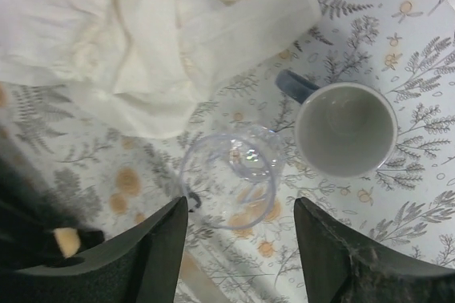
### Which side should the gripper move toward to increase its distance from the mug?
Left.

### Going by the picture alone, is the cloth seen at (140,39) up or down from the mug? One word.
Up.

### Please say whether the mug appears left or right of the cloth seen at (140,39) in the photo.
Right.

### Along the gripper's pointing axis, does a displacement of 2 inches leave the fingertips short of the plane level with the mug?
Yes.

